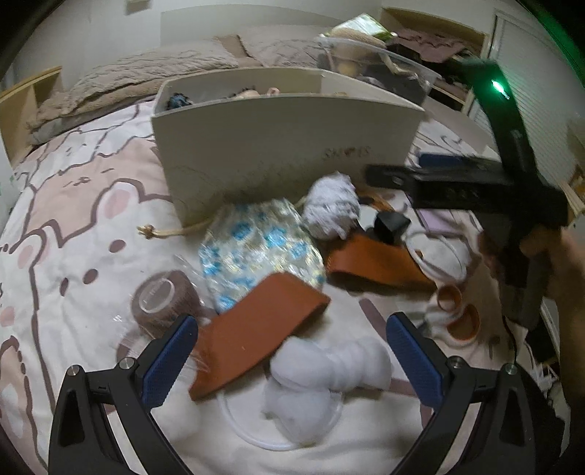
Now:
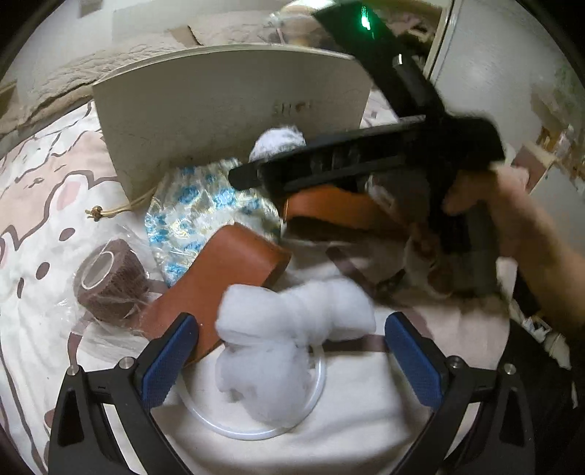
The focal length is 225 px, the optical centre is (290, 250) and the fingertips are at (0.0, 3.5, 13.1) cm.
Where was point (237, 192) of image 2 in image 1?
[286, 233]
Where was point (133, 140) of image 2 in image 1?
[192, 174]
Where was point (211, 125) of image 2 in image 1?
[265, 166]
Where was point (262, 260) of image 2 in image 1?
[305, 303]
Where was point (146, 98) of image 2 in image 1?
[205, 135]
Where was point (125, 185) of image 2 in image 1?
[180, 211]
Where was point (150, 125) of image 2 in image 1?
[207, 161]
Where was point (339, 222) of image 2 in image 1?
[376, 280]
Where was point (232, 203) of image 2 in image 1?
[281, 243]
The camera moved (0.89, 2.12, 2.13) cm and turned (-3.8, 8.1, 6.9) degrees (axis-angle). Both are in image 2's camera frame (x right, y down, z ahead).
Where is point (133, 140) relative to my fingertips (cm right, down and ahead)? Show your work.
In image 1: (192, 174)
Lens distortion: too large to triangulate
Depth by eye ~ 13.0 cm
Right of the camera ~ -12.4 cm
Down from the camera ~ -8.7 cm
Offset = (right, down, depth) - fingertips = (-12.4, -8.7, 13.0) - (0.0, 3.5, 13.1) = (-12.4, -12.2, -0.1) cm
If I closed now, would that point be between the fingertips? no
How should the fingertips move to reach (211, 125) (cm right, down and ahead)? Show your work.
In image 1: (265, 166)
Lens distortion: too large to triangulate
Depth by eye ~ 16.4 cm
Right of the camera ~ -6.8 cm
Down from the camera ~ -10.8 cm
Offset = (right, down, depth) - fingertips = (-6.8, -10.8, 16.4) - (0.0, 3.5, 13.1) = (-6.8, -14.3, 3.3) cm
If I closed now, would that point be between the fingertips? no
